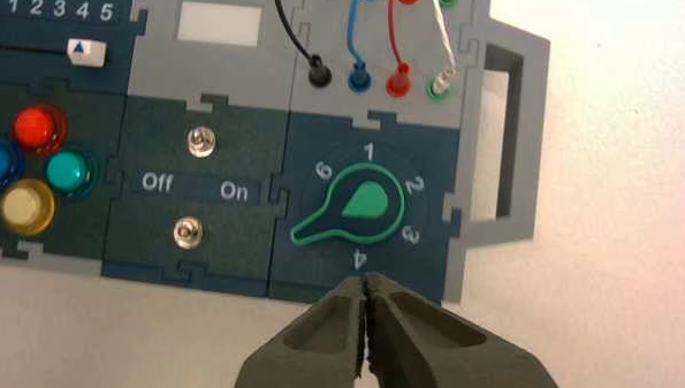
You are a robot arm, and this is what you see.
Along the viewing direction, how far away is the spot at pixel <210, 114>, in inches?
11.3 inches.

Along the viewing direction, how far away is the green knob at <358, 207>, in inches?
10.1 inches.

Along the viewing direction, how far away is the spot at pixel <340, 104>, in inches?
11.2 inches.

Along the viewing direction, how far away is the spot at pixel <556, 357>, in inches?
13.7 inches.

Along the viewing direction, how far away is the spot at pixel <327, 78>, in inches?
11.1 inches.

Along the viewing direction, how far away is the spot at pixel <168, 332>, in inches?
14.1 inches.

